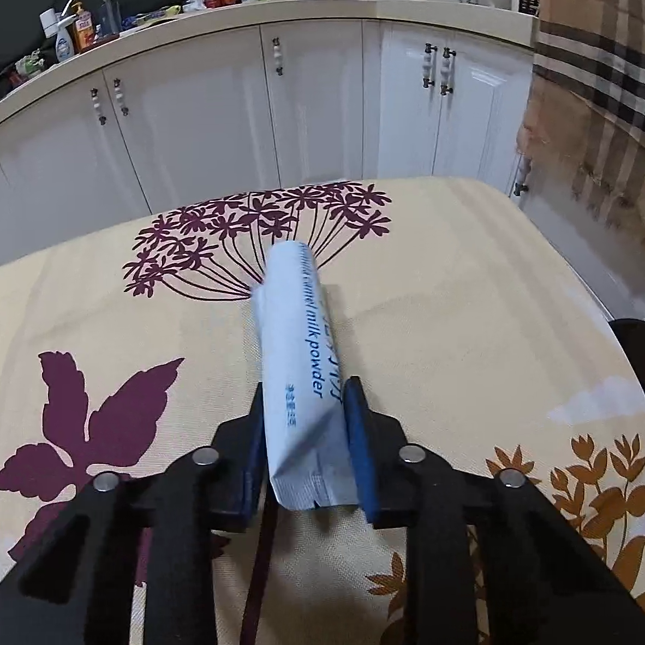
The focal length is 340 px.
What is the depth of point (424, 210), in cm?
19.7
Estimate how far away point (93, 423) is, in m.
0.12
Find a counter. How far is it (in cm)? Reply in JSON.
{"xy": [467, 325], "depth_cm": 14.1}
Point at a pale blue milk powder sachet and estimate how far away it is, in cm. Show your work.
Position in the image: (303, 347)
Opposite edges: (261, 381), (340, 370)
Size in the image = √((340 − 261)² + (381 − 370)²) = 80 px
Actual size ≈ 2.6 cm
Distance from the camera = focal length × actual size ÷ size in the image = 340 × 2.6 ÷ 80 = 11.1 cm
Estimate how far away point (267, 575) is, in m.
0.09
